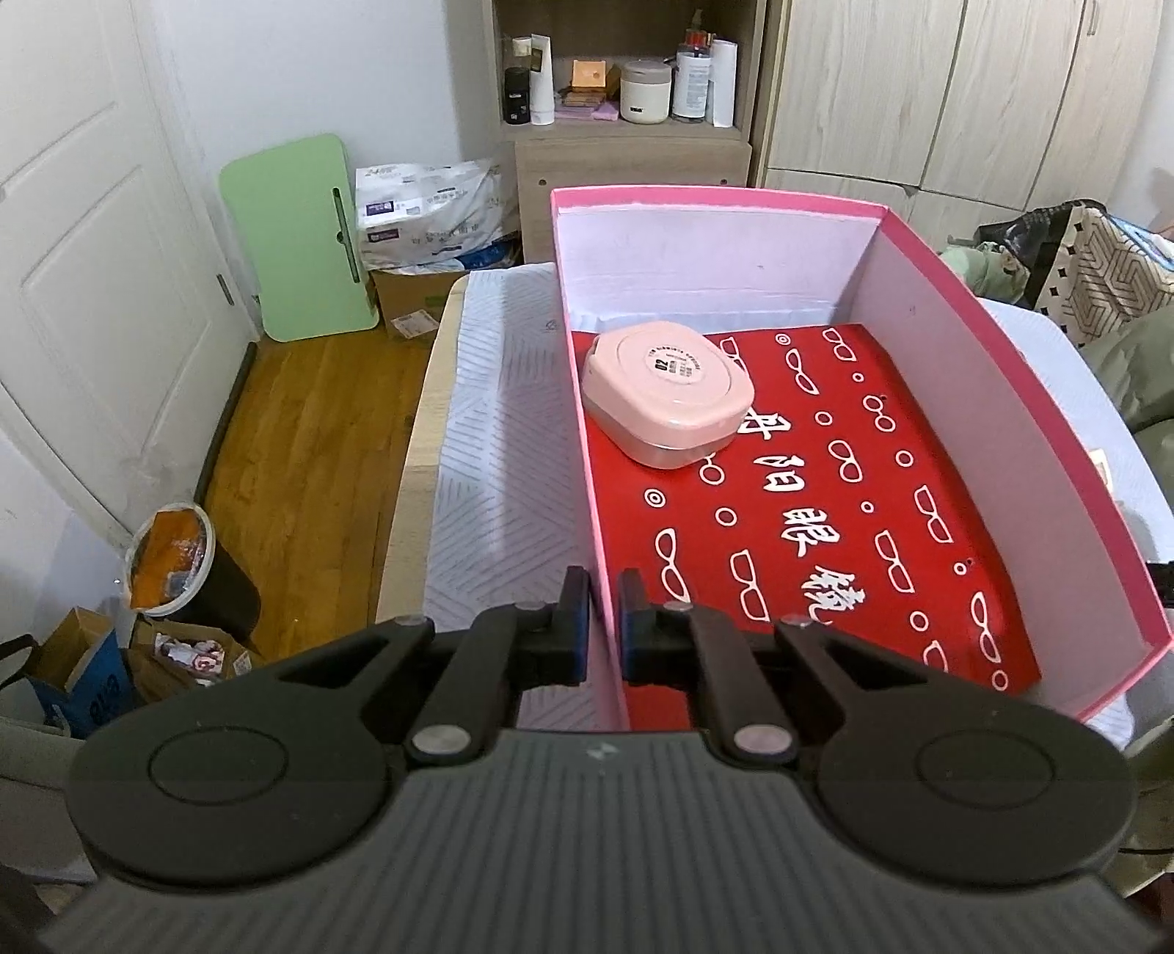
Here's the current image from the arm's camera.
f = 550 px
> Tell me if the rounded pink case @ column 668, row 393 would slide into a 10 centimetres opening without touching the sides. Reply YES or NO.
YES.
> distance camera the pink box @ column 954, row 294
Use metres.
~0.239 metres.
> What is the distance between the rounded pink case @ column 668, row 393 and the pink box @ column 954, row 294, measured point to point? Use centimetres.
~16.9 centimetres.
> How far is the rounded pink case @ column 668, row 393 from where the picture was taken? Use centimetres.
~24.4 centimetres.
